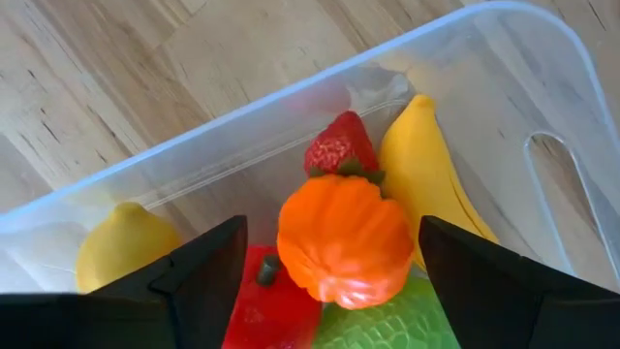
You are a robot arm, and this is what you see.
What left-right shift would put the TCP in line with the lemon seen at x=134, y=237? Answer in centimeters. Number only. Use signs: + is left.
8.4
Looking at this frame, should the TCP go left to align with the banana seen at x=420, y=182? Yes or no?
no
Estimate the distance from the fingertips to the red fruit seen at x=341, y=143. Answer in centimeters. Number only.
3.3
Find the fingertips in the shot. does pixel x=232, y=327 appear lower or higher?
lower
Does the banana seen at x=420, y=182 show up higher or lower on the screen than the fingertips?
higher
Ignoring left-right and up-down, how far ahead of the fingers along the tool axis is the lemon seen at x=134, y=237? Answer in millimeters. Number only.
15
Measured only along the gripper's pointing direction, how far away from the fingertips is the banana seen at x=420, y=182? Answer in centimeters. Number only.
1.8
